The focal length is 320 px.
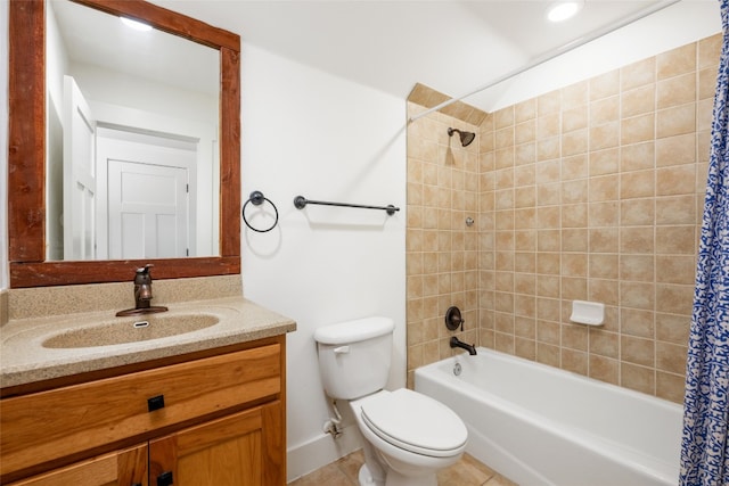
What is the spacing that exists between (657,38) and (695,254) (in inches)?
44.3

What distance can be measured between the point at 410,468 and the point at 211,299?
3.42ft

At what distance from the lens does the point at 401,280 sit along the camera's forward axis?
201 centimetres

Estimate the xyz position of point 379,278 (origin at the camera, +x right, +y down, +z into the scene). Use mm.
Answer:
(93, 214, 1912)

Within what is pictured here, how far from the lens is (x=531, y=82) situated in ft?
7.02

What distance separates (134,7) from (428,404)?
2.02 m

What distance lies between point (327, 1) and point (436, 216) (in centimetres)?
135

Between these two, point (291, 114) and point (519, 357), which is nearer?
point (291, 114)

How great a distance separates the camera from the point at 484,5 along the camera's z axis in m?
1.69

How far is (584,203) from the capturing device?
1887 mm

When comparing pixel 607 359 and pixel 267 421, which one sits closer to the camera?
pixel 267 421

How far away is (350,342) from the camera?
5.02ft

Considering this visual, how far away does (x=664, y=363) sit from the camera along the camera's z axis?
162 centimetres

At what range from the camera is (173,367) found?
83 cm

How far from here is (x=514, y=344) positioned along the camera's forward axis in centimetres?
224

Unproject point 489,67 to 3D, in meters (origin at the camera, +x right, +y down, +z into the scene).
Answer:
(0.82, -1.16, 2.09)

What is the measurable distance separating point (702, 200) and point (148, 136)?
98.7 inches

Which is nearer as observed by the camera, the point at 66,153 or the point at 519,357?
the point at 66,153

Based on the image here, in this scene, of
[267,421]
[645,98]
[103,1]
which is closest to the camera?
[267,421]

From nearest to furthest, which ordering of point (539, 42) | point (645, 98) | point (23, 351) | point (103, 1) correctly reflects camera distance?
point (23, 351)
point (103, 1)
point (645, 98)
point (539, 42)

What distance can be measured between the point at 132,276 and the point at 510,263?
219 centimetres

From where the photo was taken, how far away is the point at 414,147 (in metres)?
2.05

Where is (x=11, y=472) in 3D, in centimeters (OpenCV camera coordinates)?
(-73, 48, 66)
